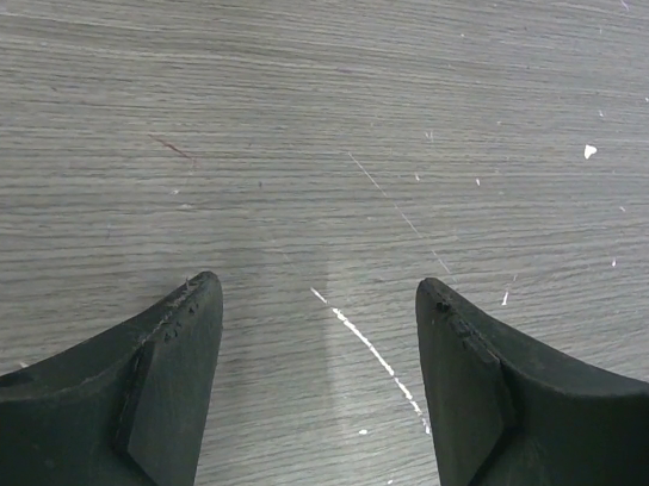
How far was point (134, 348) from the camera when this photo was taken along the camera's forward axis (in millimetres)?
92

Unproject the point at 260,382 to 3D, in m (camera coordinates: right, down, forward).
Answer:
(-0.024, 0.052, 0.195)

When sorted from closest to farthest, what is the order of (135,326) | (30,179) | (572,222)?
(135,326) → (30,179) → (572,222)

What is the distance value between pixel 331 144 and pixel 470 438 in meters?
0.153

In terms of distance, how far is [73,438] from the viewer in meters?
0.063

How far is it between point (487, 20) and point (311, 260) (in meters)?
0.166

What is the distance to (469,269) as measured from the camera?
0.239m

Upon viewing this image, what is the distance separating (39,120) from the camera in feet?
0.589

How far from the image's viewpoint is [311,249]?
0.692 ft

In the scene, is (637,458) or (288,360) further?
(288,360)

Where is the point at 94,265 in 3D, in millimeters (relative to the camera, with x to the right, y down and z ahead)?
(-80, 8, 179)

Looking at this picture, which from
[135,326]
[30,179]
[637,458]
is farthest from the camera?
[30,179]

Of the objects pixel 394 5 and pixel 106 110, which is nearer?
pixel 106 110

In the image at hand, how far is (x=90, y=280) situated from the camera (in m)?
0.178

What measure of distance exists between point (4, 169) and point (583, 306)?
26.3 centimetres

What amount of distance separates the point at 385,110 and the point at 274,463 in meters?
0.157

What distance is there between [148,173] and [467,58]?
16.9cm

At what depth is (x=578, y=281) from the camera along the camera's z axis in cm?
26.4

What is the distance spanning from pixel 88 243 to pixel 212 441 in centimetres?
8.3

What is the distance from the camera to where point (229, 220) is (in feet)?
0.656

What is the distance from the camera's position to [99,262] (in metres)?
0.180

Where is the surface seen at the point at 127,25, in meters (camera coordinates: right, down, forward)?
(-0.076, -0.084, 0.196)

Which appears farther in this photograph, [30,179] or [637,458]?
[30,179]
